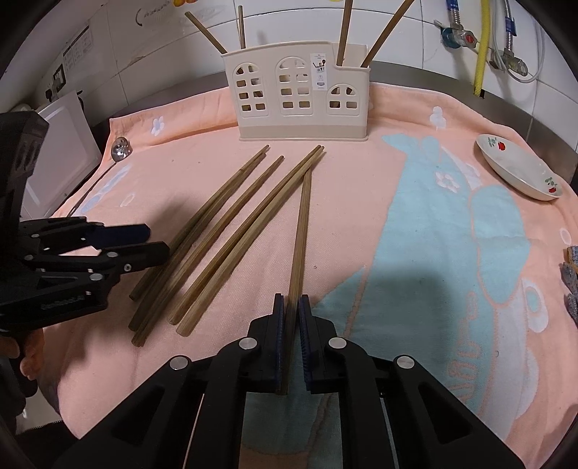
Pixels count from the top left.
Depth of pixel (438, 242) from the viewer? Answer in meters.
Depth: 0.147 m.
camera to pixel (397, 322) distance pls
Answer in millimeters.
Its depth is about 114 mm.
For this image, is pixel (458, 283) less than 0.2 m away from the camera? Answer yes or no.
yes
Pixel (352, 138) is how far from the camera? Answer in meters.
About 0.275 m.
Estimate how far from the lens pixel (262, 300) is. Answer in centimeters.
I'd say 13.4 cm.
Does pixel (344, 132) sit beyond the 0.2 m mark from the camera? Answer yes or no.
yes
